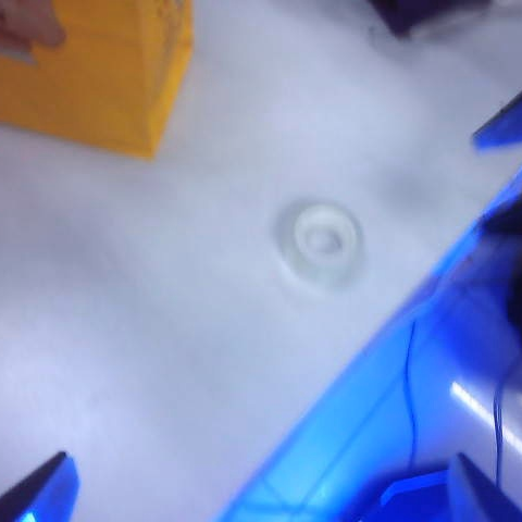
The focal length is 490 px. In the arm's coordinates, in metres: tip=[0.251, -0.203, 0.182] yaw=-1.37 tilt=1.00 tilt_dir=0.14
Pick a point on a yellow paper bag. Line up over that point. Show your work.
Yellow paper bag: pixel (87, 71)
Where the gripper would land: (248, 500)
Error right in the picture: about -0.096 m
Error up in the picture: about 0.186 m
Picture right, in the arm's axes = (cos(yaw), sin(yaw)) = (cos(-1.37), sin(-1.37)) = (0.199, -0.980)
Picture up, in the arm's axes = (-sin(yaw), cos(yaw)) = (0.980, 0.199)
Move = error right * picture right + error up * picture up = -0.096 * (0.199, -0.980) + 0.186 * (0.980, 0.199) = (0.163, 0.131) m
Target = tip + move = (0.251, -0.203) + (0.163, 0.131) = (0.414, -0.072) m
Distance to move = sqrt(0.163^2 + 0.131^2) = 0.209 m
Lined up already (within 0.02 m)? 0.209 >= 0.02, so no
